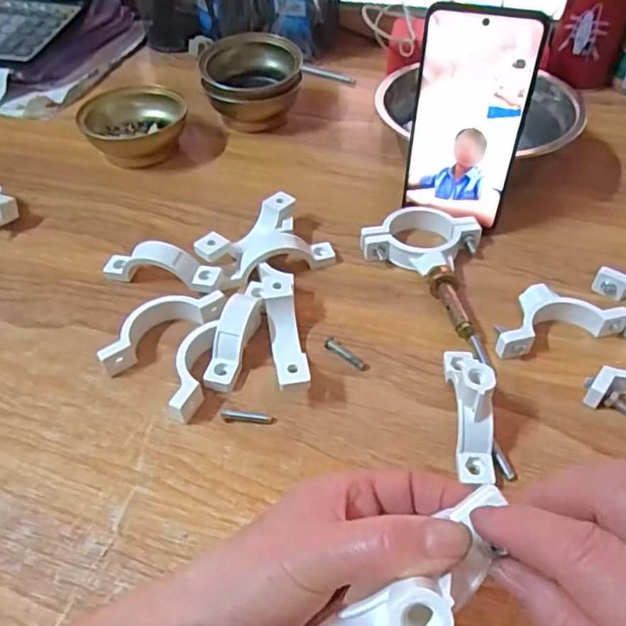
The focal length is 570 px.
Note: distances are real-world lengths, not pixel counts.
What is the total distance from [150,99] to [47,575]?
0.428 meters

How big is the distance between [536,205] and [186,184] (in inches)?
12.06

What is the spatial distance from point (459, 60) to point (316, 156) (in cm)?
19.3

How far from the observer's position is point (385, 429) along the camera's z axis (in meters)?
0.333

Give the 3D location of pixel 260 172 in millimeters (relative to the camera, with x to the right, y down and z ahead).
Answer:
(-48, -129, 522)

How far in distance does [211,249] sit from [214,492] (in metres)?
0.174

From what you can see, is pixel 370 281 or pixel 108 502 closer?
pixel 108 502

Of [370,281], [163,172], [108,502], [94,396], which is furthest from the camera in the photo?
[163,172]

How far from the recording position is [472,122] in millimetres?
398

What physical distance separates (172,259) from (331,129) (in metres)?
0.266

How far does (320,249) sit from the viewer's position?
1.425 feet

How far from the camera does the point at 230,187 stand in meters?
0.507

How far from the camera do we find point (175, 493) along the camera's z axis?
0.308 metres

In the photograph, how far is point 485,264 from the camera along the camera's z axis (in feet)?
1.406

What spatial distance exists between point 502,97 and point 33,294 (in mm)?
357

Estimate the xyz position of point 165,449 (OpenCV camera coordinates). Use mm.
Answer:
(-85, 78, 326)

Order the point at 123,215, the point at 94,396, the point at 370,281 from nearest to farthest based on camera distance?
the point at 94,396 → the point at 370,281 → the point at 123,215

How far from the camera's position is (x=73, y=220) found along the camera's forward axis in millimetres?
477

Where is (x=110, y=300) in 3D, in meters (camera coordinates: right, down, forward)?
(-0.146, -0.009, 0.408)

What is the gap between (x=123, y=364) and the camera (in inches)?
14.30

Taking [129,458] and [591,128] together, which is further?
[591,128]

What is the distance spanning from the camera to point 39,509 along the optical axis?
0.998 feet

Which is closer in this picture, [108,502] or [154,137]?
[108,502]
